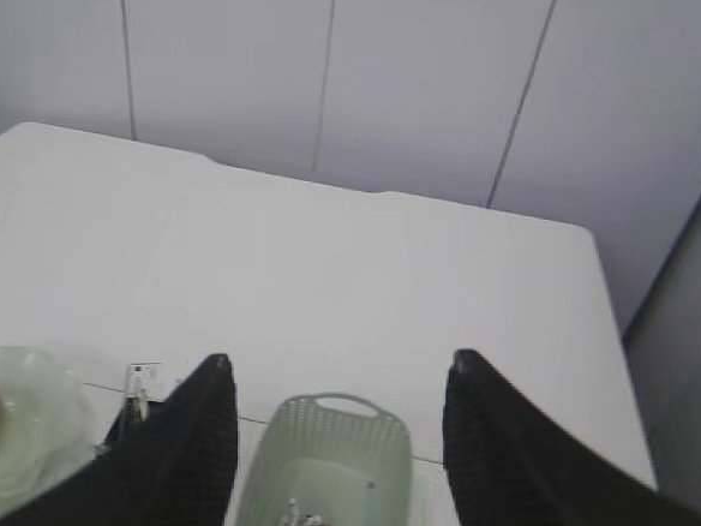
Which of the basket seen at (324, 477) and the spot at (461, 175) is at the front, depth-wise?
the basket seen at (324, 477)
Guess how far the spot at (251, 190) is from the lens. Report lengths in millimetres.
~1173 millimetres
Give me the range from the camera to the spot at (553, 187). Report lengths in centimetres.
~118.9 centimetres
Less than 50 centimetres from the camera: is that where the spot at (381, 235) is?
no
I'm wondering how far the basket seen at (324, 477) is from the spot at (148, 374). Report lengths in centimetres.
~23.4 centimetres
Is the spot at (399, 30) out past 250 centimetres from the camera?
no
